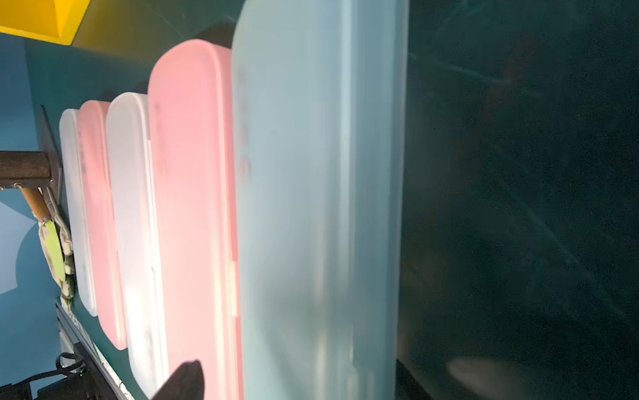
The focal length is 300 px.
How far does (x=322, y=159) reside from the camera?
8.3 cm

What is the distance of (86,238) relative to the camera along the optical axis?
0.289 meters

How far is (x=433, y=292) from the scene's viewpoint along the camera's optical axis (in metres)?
0.099

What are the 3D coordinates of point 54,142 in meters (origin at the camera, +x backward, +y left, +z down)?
(-0.415, 0.412, -0.083)

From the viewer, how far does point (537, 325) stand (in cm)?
8.4

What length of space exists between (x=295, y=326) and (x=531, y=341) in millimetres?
63

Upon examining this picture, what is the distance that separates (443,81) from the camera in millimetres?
92

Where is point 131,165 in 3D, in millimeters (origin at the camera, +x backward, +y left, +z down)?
(-195, 133, -23)

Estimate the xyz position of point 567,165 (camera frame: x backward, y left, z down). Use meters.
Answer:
(-0.079, -0.057, -0.007)

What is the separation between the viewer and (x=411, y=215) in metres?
0.101

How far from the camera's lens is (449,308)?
0.317 feet

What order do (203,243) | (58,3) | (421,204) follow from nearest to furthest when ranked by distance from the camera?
(421,204) < (203,243) < (58,3)

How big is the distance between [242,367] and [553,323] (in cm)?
12.7

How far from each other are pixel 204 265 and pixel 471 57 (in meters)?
0.135

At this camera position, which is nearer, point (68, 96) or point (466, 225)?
point (466, 225)

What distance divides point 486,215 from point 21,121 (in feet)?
2.606

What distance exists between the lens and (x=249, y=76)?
107mm

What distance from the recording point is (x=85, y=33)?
0.276 m

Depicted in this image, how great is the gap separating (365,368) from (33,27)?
0.423 m

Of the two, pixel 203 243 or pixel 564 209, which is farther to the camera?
pixel 203 243

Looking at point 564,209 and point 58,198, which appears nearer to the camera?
point 564,209

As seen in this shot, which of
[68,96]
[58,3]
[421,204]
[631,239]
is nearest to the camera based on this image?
[631,239]

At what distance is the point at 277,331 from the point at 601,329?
8.5 cm
